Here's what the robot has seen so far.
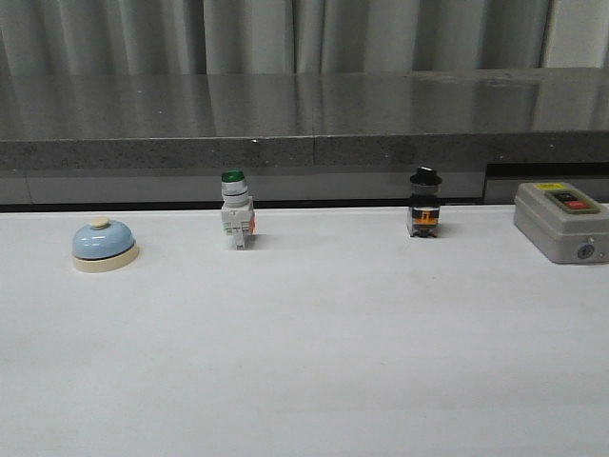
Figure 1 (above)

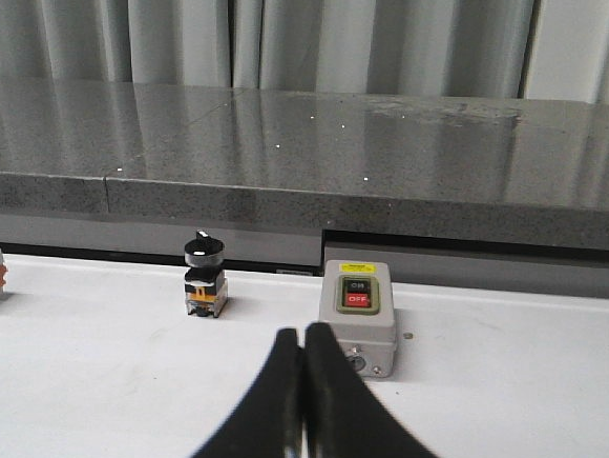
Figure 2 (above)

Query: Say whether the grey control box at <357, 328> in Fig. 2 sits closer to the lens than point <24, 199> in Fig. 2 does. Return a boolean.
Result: true
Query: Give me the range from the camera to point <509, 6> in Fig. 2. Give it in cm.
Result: I'd say 97 cm.
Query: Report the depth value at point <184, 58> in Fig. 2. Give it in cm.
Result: Estimated at 108 cm.
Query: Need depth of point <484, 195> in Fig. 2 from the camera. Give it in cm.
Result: That's 50 cm.
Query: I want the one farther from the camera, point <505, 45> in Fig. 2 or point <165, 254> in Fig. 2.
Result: Probably point <505, 45> in Fig. 2.
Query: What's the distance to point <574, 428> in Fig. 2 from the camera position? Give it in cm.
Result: Maybe 36 cm.
